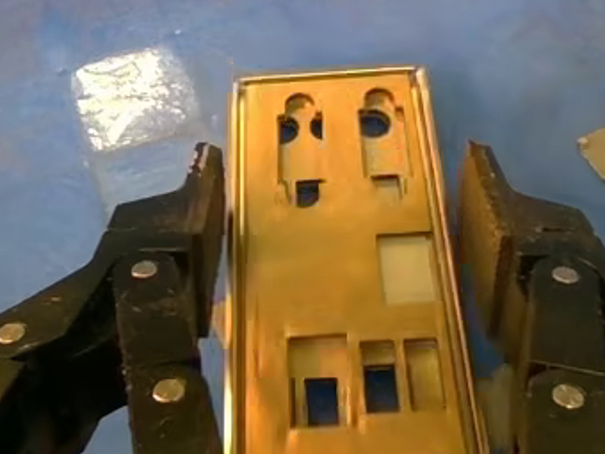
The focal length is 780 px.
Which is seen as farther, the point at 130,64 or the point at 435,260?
the point at 130,64

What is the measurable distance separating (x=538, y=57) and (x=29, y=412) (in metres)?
0.161

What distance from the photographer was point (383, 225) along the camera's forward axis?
0.168m

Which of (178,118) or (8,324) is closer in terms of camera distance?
(8,324)

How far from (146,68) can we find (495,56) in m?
0.098

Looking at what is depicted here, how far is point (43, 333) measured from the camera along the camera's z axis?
0.358 feet

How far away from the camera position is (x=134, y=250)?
0.415 feet

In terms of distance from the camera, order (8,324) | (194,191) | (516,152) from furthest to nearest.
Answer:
(516,152), (194,191), (8,324)

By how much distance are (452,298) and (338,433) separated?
0.117ft

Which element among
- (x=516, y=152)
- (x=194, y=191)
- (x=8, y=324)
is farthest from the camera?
(x=516, y=152)

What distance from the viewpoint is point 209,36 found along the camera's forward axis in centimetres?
22.1

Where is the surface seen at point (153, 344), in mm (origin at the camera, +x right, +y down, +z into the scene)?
(-20, 15, 104)

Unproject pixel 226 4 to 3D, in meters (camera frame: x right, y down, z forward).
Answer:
(-0.023, -0.067, 0.228)

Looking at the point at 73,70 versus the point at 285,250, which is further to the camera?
the point at 73,70

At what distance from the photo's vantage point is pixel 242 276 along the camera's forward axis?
0.164 m

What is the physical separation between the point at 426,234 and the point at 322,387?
0.039 meters

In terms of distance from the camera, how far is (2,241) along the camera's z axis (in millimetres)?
192

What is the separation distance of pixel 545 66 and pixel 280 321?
0.344 feet

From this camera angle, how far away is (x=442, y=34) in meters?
0.215

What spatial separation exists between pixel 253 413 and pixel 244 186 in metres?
0.051

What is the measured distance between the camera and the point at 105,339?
0.378 feet

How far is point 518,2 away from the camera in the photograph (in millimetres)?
219

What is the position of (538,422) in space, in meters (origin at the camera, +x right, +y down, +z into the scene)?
(0.027, 0.022, 0.091)
